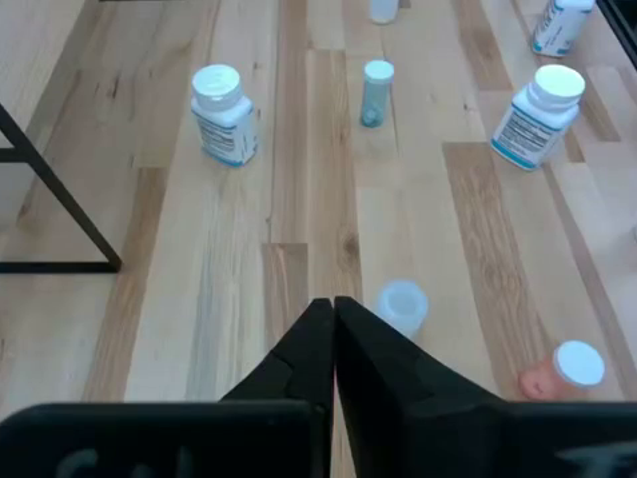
> Starting at the small pale-blue bottle at pixel [377, 68] and applying the offset to the white bottle at pixel [541, 115] twice, on which side of the white bottle at pixel [541, 115] do you land, right or left?
Right
> If the small pale-blue bottle at pixel [377, 68] were turned to face toward the white bottle at pixel [541, 115], which way would it face in the image, left or right?
Right
